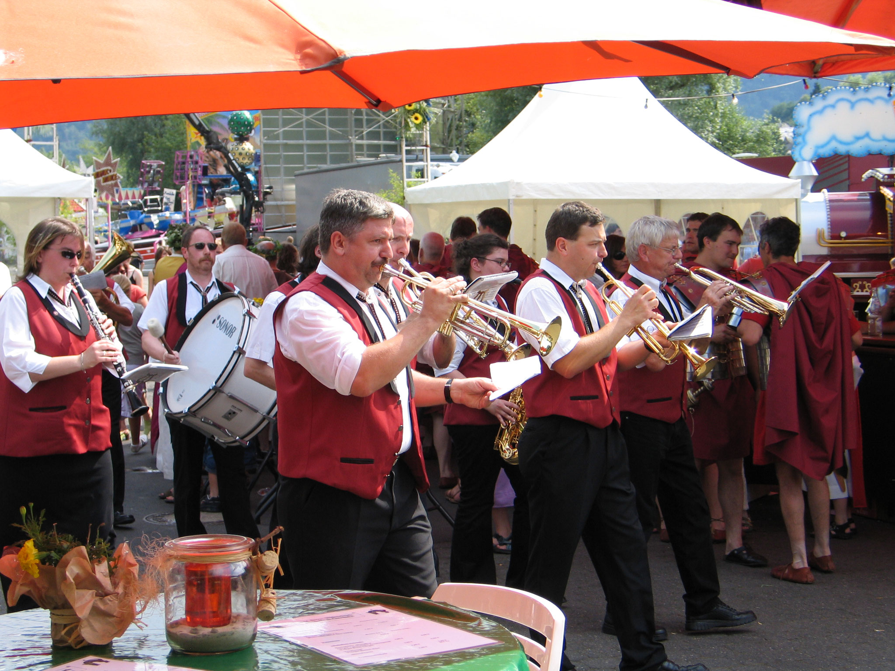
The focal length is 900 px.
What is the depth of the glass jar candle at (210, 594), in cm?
205.7
